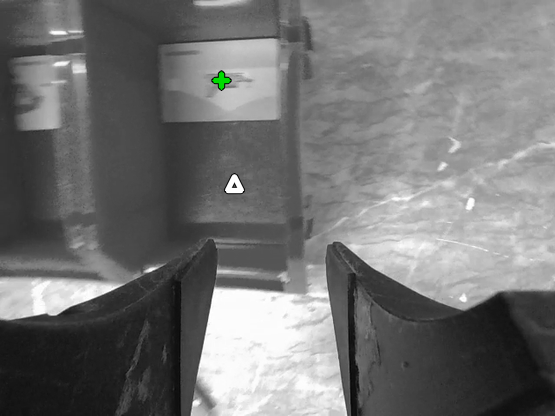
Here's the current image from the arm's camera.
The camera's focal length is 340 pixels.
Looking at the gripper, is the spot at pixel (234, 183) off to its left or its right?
left
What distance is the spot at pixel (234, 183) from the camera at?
25.0 centimetres
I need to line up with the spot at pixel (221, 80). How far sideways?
4.1 centimetres left
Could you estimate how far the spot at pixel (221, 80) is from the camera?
23.8 centimetres
